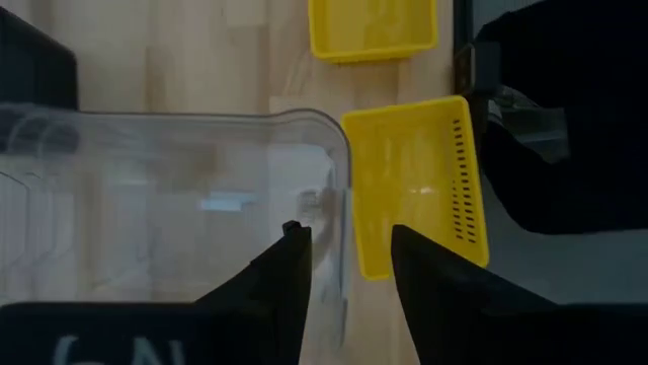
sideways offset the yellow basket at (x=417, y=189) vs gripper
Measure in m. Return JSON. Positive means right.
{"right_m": 0.092}
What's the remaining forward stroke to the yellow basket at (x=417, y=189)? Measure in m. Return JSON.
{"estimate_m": 0.249}
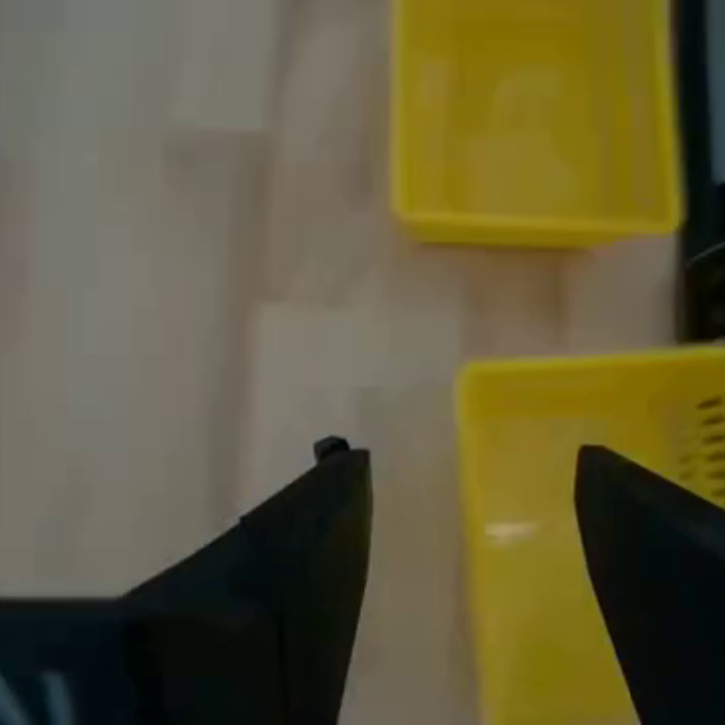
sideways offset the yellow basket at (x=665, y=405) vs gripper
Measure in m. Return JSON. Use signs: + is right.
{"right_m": 0.101}
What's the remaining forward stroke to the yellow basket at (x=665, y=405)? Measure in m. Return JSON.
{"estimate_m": 0.183}
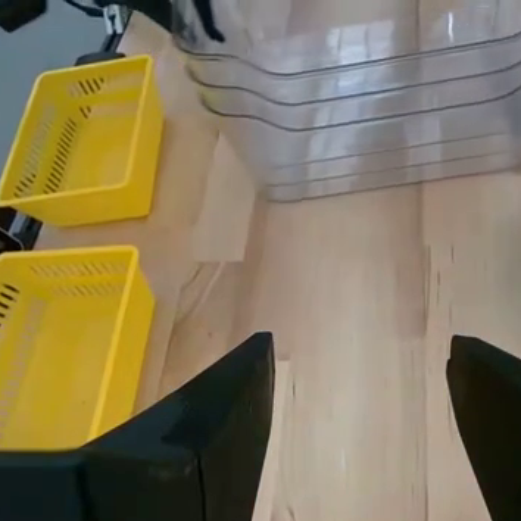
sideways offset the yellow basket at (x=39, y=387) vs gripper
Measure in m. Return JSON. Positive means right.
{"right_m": -0.215}
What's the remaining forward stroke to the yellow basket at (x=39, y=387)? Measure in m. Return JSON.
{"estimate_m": 0.192}
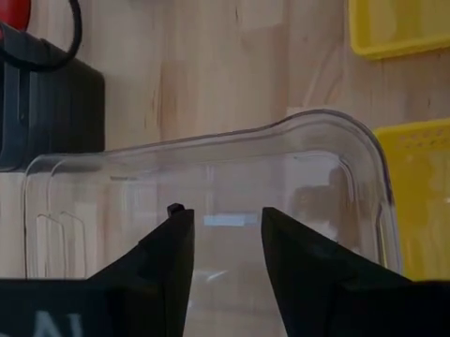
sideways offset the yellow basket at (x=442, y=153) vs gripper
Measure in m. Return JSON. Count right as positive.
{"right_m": 0.178}
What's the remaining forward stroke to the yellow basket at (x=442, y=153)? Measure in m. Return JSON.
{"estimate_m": 0.133}
